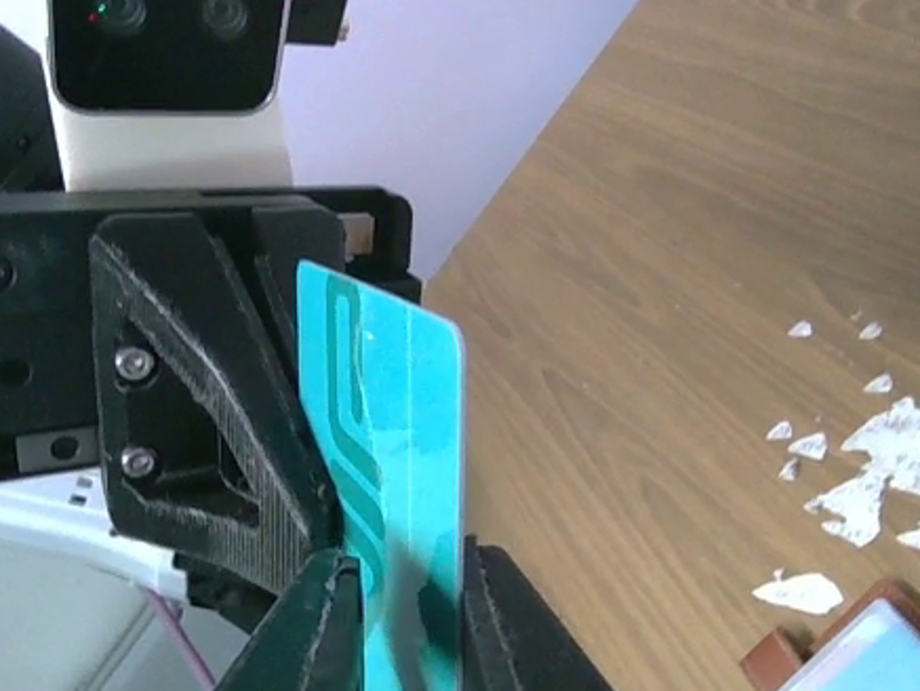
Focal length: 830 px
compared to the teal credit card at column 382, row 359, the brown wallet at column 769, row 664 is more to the right in this shot.
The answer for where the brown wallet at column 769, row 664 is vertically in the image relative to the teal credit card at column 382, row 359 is down.
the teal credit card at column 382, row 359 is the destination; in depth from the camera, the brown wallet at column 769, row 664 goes closer
